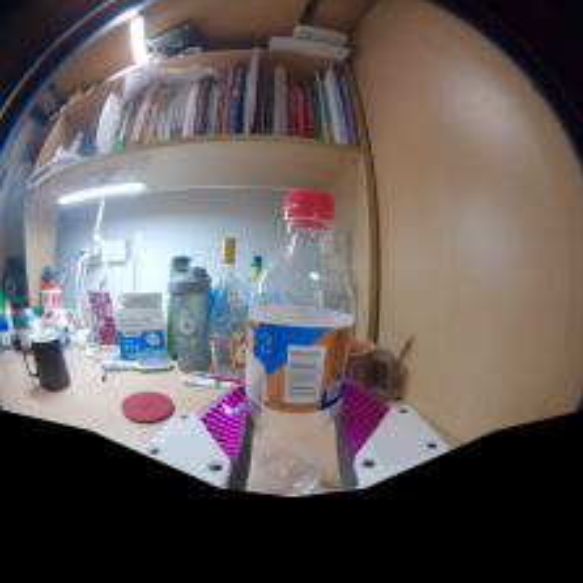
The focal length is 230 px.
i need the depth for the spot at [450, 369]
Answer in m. It's about 0.238 meters away.
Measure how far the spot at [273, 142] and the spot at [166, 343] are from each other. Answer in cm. About 51.0 centimeters, straight-line.
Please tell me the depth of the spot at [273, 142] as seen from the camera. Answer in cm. Somewhere near 36.6 centimeters.
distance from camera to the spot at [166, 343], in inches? Its depth is about 19.4 inches.
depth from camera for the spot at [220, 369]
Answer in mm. 436 millimeters.
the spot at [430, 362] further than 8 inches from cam Yes.
